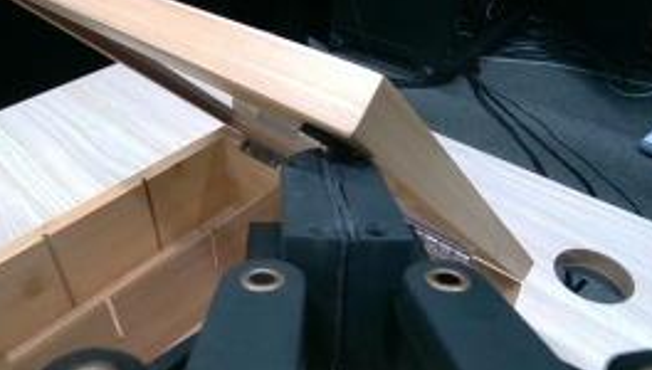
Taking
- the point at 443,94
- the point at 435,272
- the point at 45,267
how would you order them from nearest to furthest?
the point at 435,272
the point at 45,267
the point at 443,94

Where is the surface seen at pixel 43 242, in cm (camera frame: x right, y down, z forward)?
(-16.5, 3.4, 30.1)

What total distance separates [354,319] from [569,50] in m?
2.281

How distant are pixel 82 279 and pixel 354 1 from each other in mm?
1730

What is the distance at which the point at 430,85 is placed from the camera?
187.0cm

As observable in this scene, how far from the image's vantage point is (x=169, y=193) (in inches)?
14.19

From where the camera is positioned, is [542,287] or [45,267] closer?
[45,267]

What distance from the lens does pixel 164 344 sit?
31.9 centimetres

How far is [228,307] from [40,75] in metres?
1.171

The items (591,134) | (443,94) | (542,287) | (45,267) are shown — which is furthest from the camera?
(443,94)

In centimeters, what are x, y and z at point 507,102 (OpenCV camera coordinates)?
(58.5, -27.2, 179.4)

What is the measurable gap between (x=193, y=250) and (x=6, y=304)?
11.6 centimetres

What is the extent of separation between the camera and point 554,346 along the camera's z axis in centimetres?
34.3

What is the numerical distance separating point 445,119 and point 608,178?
474mm

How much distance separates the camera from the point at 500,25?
80.85 inches

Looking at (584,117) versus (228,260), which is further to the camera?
(584,117)

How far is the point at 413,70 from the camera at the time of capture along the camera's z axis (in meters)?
1.920

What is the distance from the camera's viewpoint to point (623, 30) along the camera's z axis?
1816 mm

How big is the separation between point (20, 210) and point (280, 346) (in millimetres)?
450

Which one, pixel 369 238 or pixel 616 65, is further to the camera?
pixel 616 65

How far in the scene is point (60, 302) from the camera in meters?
0.331

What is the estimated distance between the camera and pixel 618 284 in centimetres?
39.1

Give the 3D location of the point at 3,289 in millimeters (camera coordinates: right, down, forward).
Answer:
(-185, 60, 294)
